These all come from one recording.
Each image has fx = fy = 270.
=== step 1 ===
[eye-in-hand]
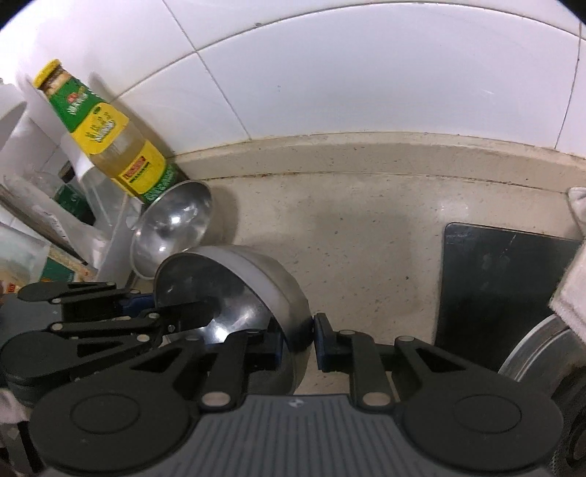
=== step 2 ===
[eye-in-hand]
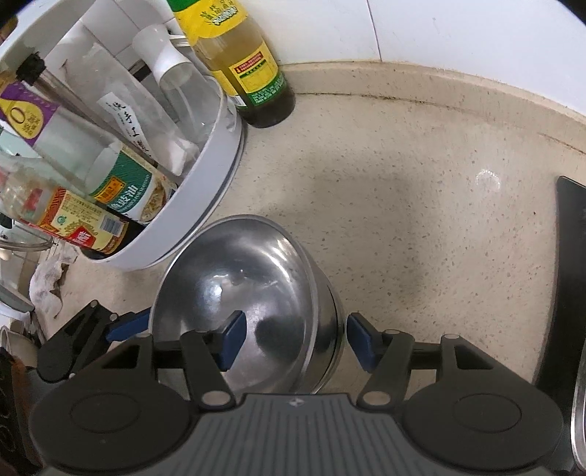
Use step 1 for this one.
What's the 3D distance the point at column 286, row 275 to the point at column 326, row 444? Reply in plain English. 8.8 cm or so.
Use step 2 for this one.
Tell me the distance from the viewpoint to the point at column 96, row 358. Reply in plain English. It's about 15.8 cm away.
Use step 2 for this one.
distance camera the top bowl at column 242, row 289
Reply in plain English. The top bowl at column 242, row 289 sits about 16.7 cm away.
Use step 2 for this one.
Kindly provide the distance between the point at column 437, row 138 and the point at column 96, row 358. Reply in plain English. Somewhere around 36.6 cm.
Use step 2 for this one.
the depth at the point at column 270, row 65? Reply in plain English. Roughly 23.7 cm from the viewpoint.
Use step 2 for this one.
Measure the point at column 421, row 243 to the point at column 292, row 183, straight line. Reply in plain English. I'd say 13.8 cm.
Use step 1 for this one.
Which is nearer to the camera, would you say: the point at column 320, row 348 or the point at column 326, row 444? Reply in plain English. The point at column 326, row 444, it seems.
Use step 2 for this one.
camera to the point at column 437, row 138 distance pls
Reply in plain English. About 22.8 cm from the camera.
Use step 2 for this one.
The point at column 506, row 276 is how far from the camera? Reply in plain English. It's about 17.1 cm away.
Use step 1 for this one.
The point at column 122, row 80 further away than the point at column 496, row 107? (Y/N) Y
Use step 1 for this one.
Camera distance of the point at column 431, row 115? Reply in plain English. It's about 18.7 cm away.
